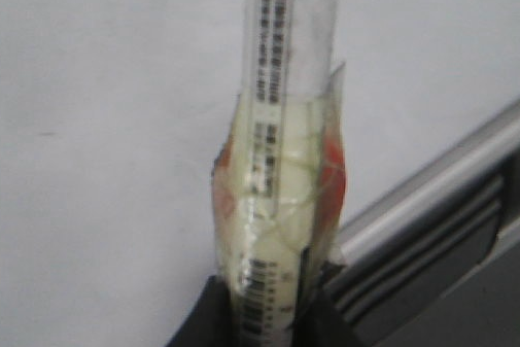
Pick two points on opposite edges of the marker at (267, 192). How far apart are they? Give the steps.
Physical size ≈ 2.5 cm
Edges: (212, 192), (344, 192)
Size in the image = 344 − 212 = 132 px
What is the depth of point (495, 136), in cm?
21.7
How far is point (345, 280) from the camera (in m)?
0.34
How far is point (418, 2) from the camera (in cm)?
18.6
